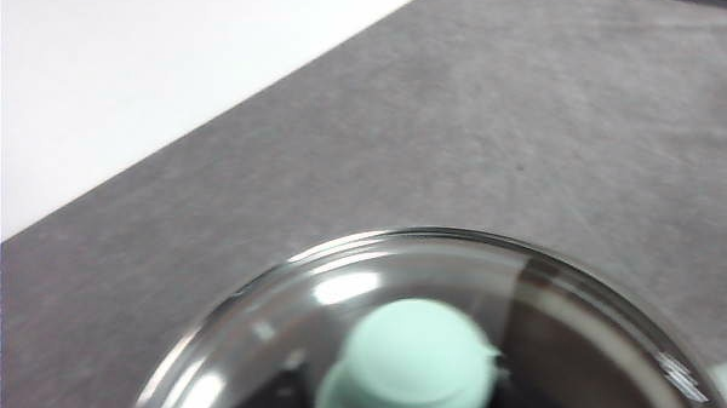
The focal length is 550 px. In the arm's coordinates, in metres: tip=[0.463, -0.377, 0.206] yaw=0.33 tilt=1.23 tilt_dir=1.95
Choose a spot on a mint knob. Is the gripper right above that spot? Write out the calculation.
Mint knob: pixel (413, 377)
Spot straight below the gripper: (396, 356)
Error right in the picture ≈ 0.006 m
Error up in the picture ≈ -0.022 m
Picture right, in the arm's axes = (cos(yaw), sin(yaw)) = (cos(0.33), sin(0.33)) = (0.946, 0.324)
Picture up, in the arm's axes = (-sin(yaw), cos(yaw)) = (-0.324, 0.946)
Move = error right × picture right + error up × picture up = 0.006 × (0.946, 0.324) + (-0.022) × (-0.324, 0.946) = (0.013, -0.019) m
Target = tip + move = (0.463, -0.377) + (0.013, -0.019) = (0.476, -0.396) m
Length of the move = √(0.013² + (-0.019)²) = 0.023 m
Lined up (within 0.02 m)? 0.023 ≥ 0.02, so no
